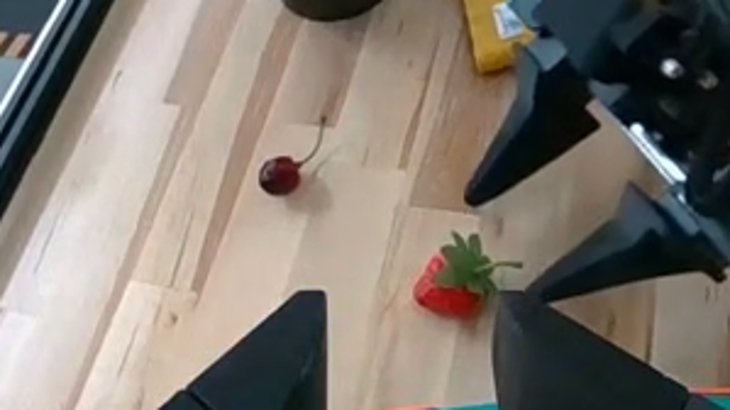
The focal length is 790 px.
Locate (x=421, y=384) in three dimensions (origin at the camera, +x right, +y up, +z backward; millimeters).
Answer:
(26, -84, -372)

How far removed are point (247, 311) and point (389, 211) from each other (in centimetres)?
9.1

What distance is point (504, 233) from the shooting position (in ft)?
1.326

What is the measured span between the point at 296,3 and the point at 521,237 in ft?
0.681

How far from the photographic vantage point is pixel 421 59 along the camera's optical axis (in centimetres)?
47.1

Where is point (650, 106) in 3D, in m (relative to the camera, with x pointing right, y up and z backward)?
(0.111, 0.038, -0.308)

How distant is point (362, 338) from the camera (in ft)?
1.273

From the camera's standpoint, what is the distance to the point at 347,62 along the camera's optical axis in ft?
1.575

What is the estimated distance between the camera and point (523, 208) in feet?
1.344

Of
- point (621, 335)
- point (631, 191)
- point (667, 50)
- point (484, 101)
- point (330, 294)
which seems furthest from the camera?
point (484, 101)

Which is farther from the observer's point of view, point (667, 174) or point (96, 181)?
point (96, 181)

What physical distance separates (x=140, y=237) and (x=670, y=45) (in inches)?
11.59

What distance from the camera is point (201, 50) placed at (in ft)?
1.660

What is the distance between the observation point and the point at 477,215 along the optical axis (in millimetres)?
412

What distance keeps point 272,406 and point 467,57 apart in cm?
41.5

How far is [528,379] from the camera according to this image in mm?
91

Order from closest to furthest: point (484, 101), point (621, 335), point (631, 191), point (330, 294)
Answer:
point (631, 191) < point (621, 335) < point (330, 294) < point (484, 101)

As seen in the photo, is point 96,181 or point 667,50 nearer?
point 667,50

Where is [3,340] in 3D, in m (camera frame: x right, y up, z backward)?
(-0.193, -0.072, -0.419)

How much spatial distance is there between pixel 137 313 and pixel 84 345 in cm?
3.2

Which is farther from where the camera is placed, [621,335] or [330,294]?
[330,294]

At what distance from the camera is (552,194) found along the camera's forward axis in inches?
16.18

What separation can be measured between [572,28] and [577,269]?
0.098m
